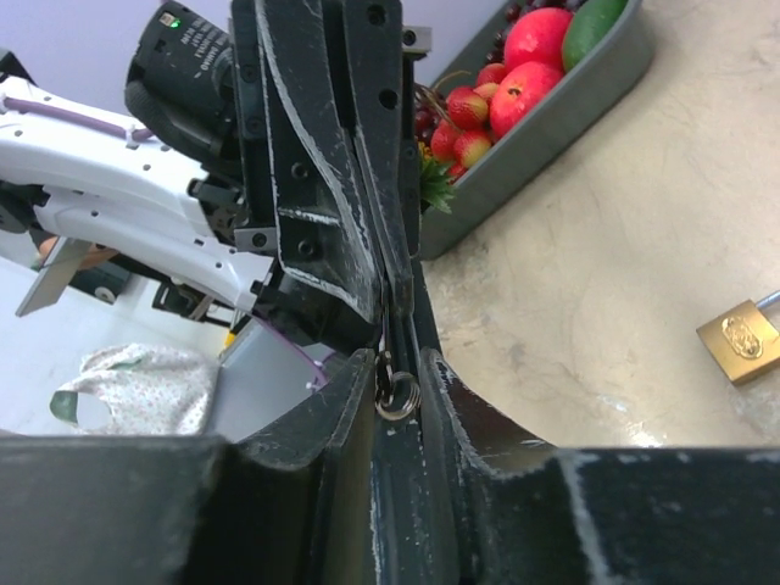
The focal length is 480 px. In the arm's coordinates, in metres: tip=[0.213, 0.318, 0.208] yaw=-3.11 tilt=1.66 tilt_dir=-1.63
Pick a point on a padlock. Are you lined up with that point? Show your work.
Padlock: at (744, 341)
Where the gripper would land, going straight down: (681, 525)
Error right in the picture ≈ 0.070 m
Error up in the picture ≈ 0.068 m
Picture right, in the arm's axes = (cos(yaw), sin(yaw)) = (cos(-3.11), sin(-3.11)) = (-1.000, -0.032)
Picture up, in the arm's axes = (-sin(yaw), cos(yaw)) = (0.032, -1.000)
Move = error right × picture right + error up × picture up = 0.070 × (-1.000, -0.032) + 0.068 × (0.032, -1.000) = (-0.068, -0.070) m
Target = tip + move = (0.213, 0.318) + (-0.068, -0.070) = (0.145, 0.248) m
Distance to move = √((-0.068)² + (-0.070)²) = 0.098 m
Lined up (within 0.02 m)? 0.098 ≥ 0.02, so no
